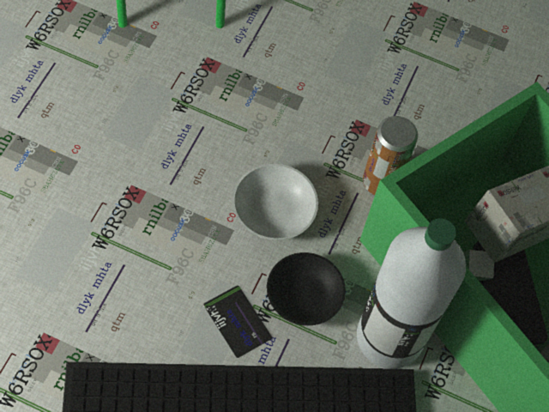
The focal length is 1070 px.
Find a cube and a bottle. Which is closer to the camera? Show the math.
Cube: at (479, 264), depth ≈ 134.6 cm
Bottle: at (411, 293), depth ≈ 116.1 cm
Depths: 116.1 < 134.6
Closer: bottle
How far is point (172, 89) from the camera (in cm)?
153.3
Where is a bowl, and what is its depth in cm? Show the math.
Pixel: (305, 288)
Edges: (267, 289), (345, 289)
Apparent span = 345 - 267 = 78 px
Physical span ≈ 10.1 cm
Distance = focal length · physical span / apparent span = 1070 · 10.1 / 78 = 138.6 cm
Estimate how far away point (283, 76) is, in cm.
155.8
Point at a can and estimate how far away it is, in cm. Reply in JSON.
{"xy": [389, 149], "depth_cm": 136.4}
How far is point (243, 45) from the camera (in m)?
1.577
